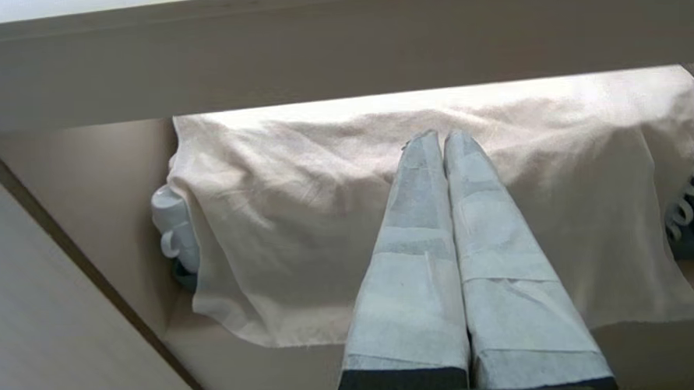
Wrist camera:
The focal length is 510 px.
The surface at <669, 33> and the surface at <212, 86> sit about 37.0 centimetres from each other.
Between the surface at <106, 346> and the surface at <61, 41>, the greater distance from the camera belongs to the surface at <106, 346>.
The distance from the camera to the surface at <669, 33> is 36.5 centimetres.
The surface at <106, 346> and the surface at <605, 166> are 72.2 centimetres apart.
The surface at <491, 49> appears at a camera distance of 38.8 centimetres.
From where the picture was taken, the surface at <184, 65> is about 42.2 centimetres away.
